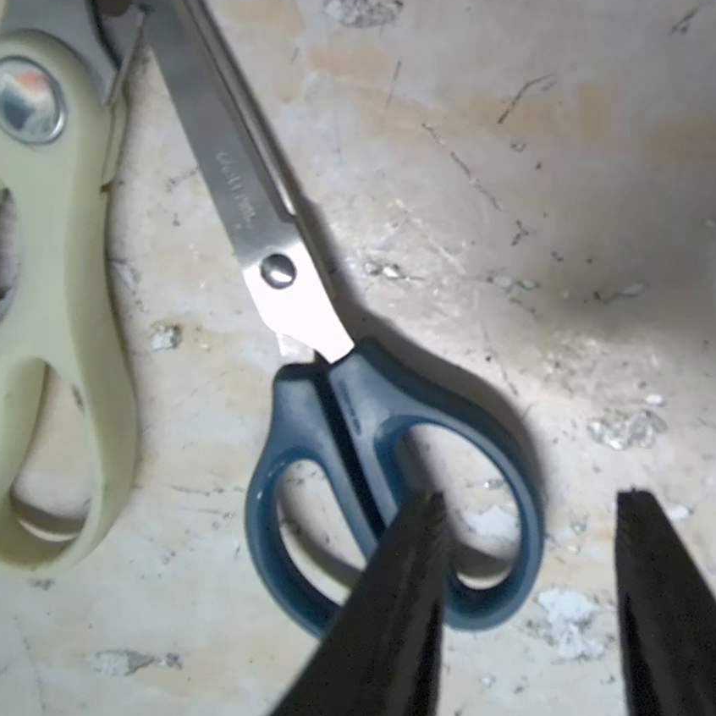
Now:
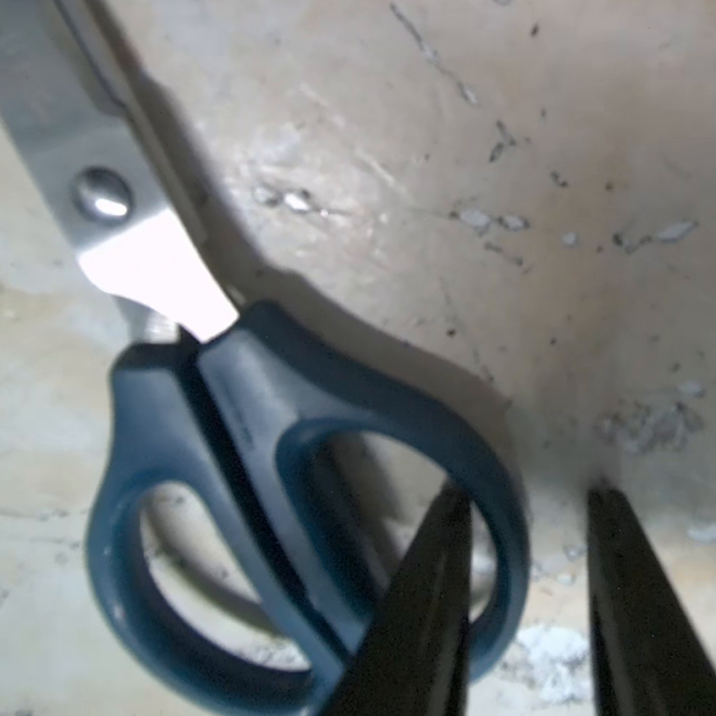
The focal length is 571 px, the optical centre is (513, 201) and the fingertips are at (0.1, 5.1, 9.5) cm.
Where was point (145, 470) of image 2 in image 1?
[289, 450]
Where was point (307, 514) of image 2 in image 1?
[394, 483]
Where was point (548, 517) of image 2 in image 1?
[558, 498]
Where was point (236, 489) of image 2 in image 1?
[347, 464]
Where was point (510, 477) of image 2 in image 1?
[531, 465]
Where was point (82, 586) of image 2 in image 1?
[227, 549]
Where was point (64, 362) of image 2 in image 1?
[234, 379]
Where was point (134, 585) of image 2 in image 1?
[270, 539]
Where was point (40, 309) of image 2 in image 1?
[223, 343]
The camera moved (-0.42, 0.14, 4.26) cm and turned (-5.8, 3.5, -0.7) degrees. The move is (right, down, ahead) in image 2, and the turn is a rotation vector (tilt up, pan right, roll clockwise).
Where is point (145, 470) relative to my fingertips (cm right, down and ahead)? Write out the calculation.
Same point in image 1: (289, 450)
Lens distortion: small
Corrected for the turn = (289, 450) rotated by (5.8, -3.5, 0.7) degrees = (254, 386)
Parallax in x = 254 − 145 = 109 px
Pixels from centre = 254 − 513 = -259 px
Depth = (focal length × move right − pixels from centre × move ahead) ÷ parallax = (571 × (-0.42) − (-259) × 4.26) ÷ 109 = (-239.82 − (-1103.34)) ÷ 109 = 863.52 ÷ 109 = 7.9 cm
Right of the camera ≈ -5.1 cm
Down from the camera ≈ 3.5 cm
Offset = (right, down, depth) − fingertips = (-5.1, 3.5, 7.9) − (0.1, 5.1, 9.5) = (-5.2, -1.6, -1.6) cm
If I closed now, would that point be between the fingertips? no
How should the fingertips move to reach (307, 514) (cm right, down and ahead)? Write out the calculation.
Same point in image 1: (394, 483)
Lens distortion: small
Corrected for the turn = (394, 483) rotated by (5.8, -3.5, 0.7) degrees = (360, 416)
Parallax in y = 416 − 514 = -98 px
Pixels from centre = 416 − 201 = 215 px
Depth = (focal length × move down − pixels from centre × move ahead) ÷ parallax = (571 × 0.14 − 215 × 4.26) ÷ (-98) = (79.94 − 915.9) ÷ (-98) = -835.96 ÷ (-98) = 8.5 cm
Right of the camera ≈ -3.1 cm
Down from the camera ≈ 4.4 cm
Offset = (right, down, depth) − fingertips = (-3.1, 4.4, 8.5) − (0.1, 5.1, 9.5) = (-3.2, -0.7, -1.0) cm
If I closed now, would that point be between the fingertips? maybe
